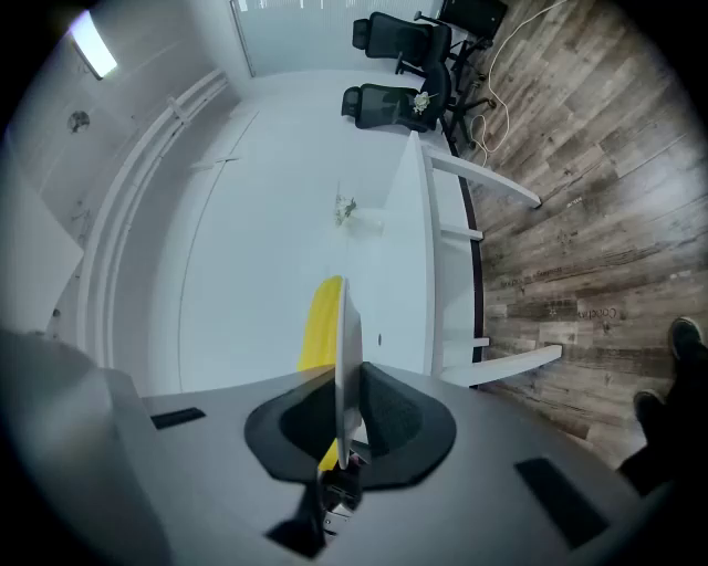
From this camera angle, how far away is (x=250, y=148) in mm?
1180

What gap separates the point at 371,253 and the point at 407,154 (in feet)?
1.971

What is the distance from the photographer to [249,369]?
0.873 meters

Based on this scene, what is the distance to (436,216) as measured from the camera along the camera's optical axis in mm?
428

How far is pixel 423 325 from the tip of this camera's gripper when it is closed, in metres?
0.332

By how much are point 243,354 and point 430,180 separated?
1297mm

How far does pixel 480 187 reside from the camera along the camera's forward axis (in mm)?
1051

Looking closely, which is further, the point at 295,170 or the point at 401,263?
the point at 295,170

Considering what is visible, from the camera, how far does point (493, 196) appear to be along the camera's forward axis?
92.3 cm

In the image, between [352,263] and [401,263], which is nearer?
[401,263]

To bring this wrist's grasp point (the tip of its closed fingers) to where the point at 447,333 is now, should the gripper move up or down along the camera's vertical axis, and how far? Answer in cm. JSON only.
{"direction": "down", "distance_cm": 28.2}

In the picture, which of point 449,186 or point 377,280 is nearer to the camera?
point 377,280

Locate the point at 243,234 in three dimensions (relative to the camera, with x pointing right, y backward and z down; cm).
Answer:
(-78.2, -102.7, -33.0)

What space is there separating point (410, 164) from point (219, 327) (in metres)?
1.380

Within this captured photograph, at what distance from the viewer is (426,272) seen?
0.388 m

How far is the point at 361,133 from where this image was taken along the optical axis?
1.260m

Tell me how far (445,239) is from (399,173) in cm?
63.0

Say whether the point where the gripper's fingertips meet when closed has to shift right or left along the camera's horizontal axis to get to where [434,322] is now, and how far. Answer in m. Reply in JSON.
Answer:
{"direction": "right", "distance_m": 0.195}

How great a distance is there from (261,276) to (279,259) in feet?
0.529

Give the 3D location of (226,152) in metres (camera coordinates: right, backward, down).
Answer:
(-1.293, -1.168, -1.306)

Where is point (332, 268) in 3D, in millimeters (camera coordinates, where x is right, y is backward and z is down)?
(-139, -1019, -84)

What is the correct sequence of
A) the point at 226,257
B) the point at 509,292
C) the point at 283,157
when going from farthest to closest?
the point at 283,157
the point at 226,257
the point at 509,292

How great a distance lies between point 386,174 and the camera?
46.22 inches

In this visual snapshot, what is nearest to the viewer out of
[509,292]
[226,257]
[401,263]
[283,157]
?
[401,263]

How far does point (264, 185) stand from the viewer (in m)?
1.107

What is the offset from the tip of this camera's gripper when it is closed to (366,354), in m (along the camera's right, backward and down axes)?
(0.076, -0.831, 0.377)

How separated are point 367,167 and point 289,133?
0.900m
